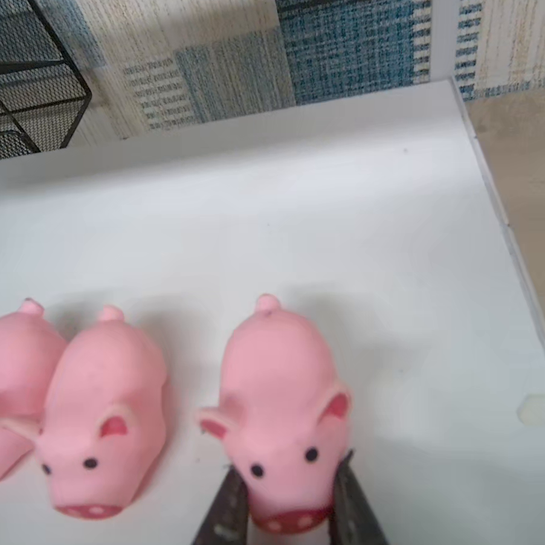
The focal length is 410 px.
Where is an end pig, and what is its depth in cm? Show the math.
Position in the image: (276, 382)
Endpoints: (224, 448), (340, 382)
Span in pixels = √((340 - 224)² + (448 - 382)²) = 133 px
Actual span ≈ 2.8 cm
Distance from the camera = focal length × actual span / span in pixels = 410 × 2.8 / 133 = 8.6 cm
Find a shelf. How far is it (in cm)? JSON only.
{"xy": [344, 219], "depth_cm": 15.6}
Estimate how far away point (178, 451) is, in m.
0.12
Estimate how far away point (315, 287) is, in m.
0.14
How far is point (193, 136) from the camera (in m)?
0.22
